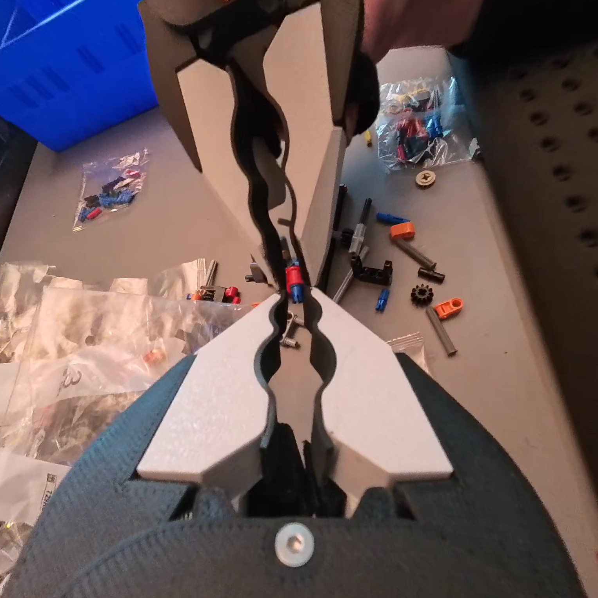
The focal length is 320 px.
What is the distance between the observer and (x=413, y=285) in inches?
8.16

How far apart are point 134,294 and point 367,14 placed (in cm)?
24.0

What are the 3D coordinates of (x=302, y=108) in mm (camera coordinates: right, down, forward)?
(2, -72, 130)

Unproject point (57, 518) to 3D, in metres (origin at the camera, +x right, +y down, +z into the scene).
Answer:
(-0.043, 0.040, 0.052)

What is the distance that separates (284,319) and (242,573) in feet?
0.299

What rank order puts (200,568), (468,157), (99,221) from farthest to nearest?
(99,221) → (468,157) → (200,568)

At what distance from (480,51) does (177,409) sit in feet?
0.952

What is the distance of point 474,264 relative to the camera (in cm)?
20.1

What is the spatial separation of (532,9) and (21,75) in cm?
44.4

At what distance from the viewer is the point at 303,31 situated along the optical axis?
0.126 m

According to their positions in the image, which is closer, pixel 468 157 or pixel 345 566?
pixel 345 566

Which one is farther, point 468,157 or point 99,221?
point 99,221

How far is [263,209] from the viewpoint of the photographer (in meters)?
0.150

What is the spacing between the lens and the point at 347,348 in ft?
0.313

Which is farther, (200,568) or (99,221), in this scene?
(99,221)

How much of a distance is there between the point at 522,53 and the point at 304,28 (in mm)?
191

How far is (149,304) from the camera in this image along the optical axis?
0.827 feet

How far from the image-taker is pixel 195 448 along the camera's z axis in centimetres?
6.5

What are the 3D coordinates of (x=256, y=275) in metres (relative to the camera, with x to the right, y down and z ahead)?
(-0.030, -0.013, 0.221)

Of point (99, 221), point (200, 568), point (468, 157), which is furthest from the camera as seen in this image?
point (99, 221)

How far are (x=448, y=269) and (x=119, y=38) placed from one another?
37.3 centimetres

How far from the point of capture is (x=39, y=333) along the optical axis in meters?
0.252

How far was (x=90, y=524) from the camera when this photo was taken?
52 mm
